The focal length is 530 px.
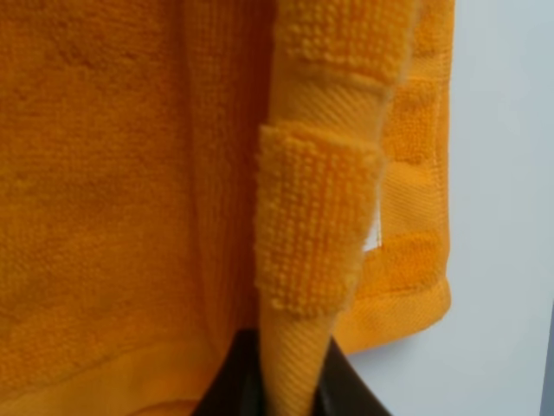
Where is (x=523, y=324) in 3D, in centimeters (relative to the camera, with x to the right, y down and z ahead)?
(10.7, 5.0, 23.2)

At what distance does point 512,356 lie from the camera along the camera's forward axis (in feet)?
0.776

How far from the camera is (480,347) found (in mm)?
224

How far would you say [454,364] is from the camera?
220 millimetres

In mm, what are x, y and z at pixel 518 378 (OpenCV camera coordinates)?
(110, 77, 244)

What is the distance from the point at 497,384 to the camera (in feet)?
0.782

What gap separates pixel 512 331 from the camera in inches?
9.07

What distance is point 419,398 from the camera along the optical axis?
0.216 meters

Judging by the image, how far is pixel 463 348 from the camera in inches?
8.64

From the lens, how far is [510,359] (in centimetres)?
23.6

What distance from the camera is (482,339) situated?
22.3 centimetres
